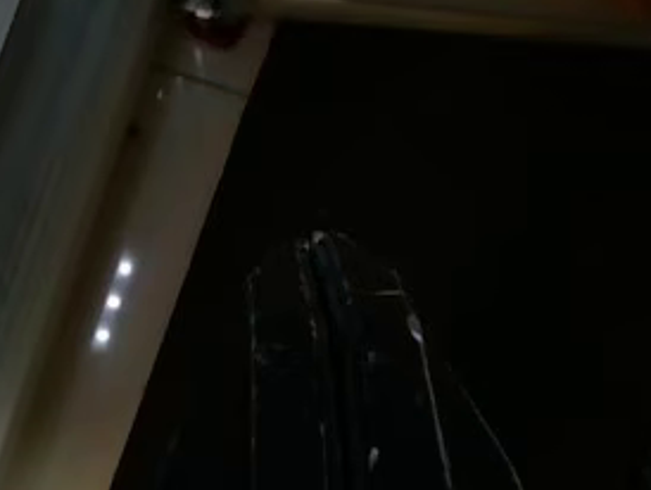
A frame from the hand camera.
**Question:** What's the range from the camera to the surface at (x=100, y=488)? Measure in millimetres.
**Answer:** The surface at (x=100, y=488) sits about 787 mm away.

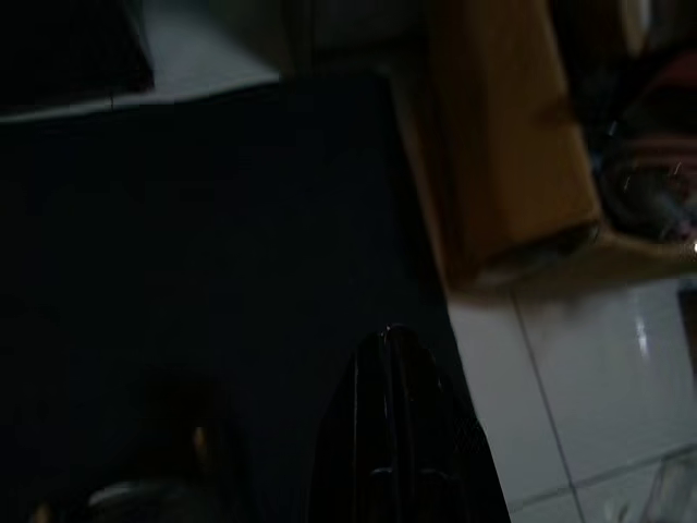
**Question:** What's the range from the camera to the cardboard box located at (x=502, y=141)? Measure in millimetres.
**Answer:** The cardboard box located at (x=502, y=141) sits about 437 mm away.

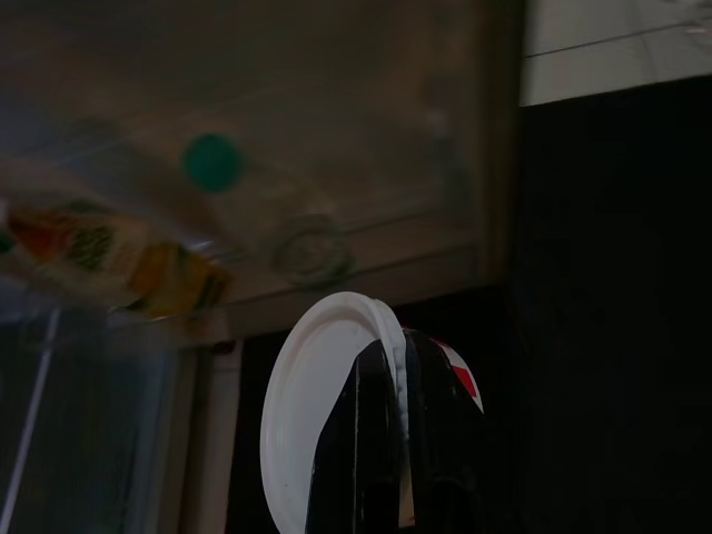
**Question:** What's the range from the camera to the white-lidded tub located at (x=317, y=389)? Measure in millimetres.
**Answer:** The white-lidded tub located at (x=317, y=389) sits about 145 mm away.

